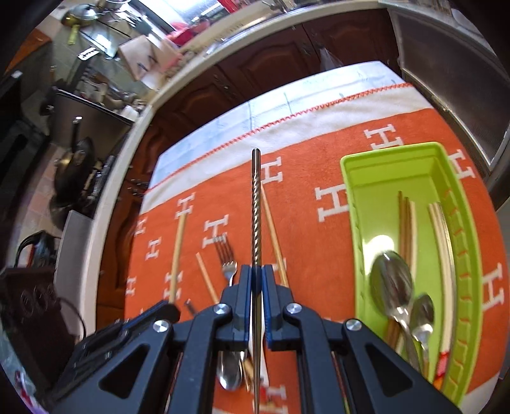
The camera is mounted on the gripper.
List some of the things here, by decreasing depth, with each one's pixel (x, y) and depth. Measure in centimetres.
- clear plastic bag: [329, 61], 52.6 cm
- wooden chopstick: [179, 235], 32.6 cm
- metal fork: [225, 252], 26.2 cm
- orange tablecloth: [302, 152], 25.9 cm
- wooden chopstick: [214, 297], 23.6 cm
- wooden chopstick: [284, 281], 20.0 cm
- metal spoon: [229, 367], 18.0 cm
- wooden chopstick: [409, 235], 14.5 cm
- wooden chopstick: [404, 252], 14.5 cm
- wooden chopstick: [413, 264], 13.4 cm
- metal spoon: [392, 287], 11.9 cm
- wooden chopstick: [392, 334], 11.9 cm

